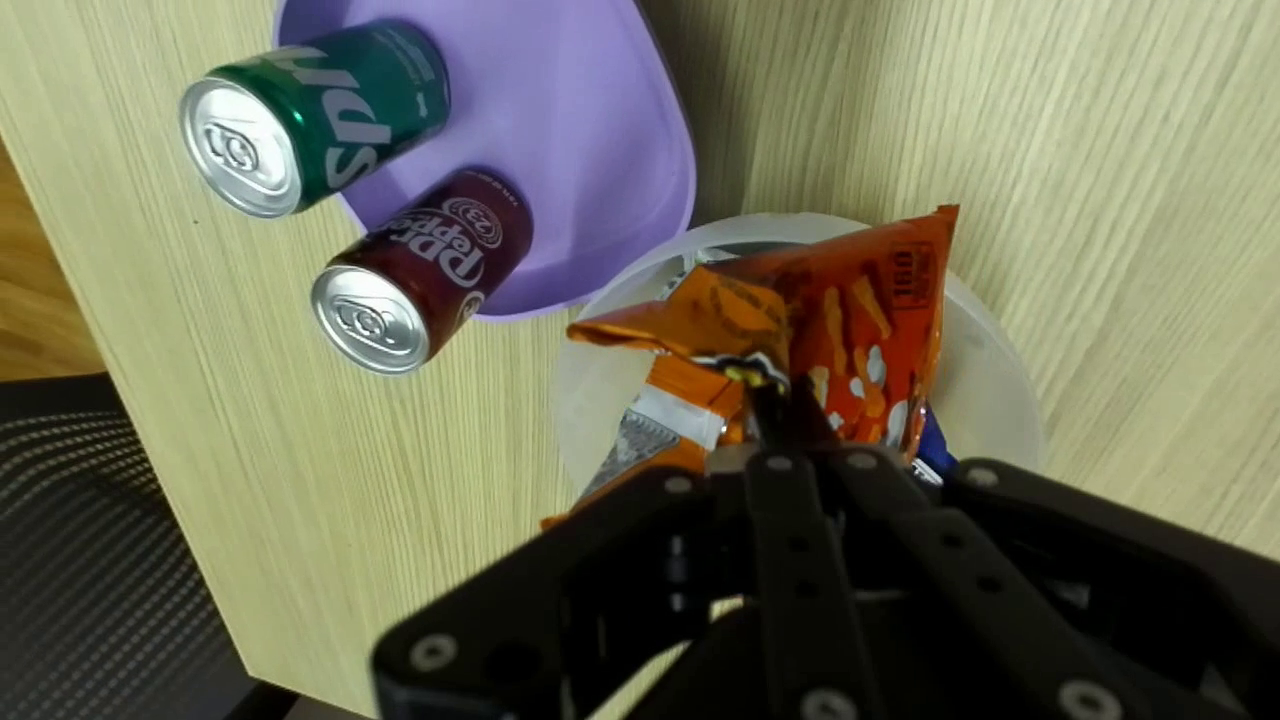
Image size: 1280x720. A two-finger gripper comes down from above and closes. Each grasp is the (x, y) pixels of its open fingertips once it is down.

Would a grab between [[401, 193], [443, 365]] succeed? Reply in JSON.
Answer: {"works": true}

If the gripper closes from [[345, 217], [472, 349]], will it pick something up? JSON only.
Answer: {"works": true}

